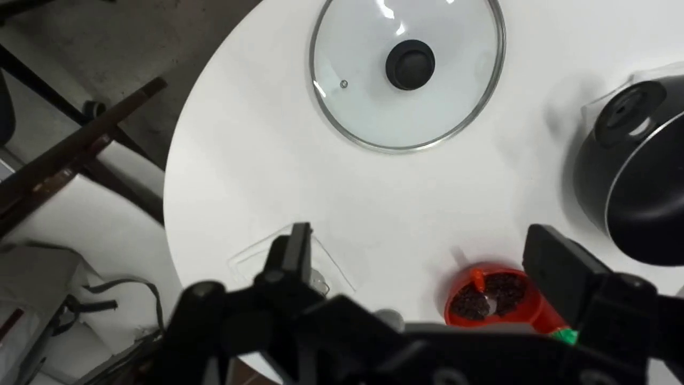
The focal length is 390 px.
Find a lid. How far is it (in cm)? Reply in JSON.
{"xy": [409, 75], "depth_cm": 46.6}
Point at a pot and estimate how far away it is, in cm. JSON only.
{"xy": [636, 176], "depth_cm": 54.8}
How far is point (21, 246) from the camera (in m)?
0.79
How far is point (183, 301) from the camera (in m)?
0.10
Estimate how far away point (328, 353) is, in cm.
9.2
